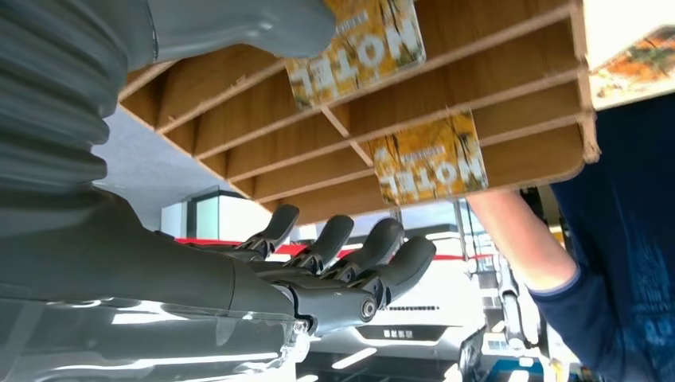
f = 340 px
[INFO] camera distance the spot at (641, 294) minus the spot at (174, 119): 0.382 metres
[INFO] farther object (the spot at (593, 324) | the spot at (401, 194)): the spot at (593, 324)
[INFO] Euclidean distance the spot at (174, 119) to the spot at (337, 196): 0.111 metres
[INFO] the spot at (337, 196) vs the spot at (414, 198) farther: the spot at (337, 196)
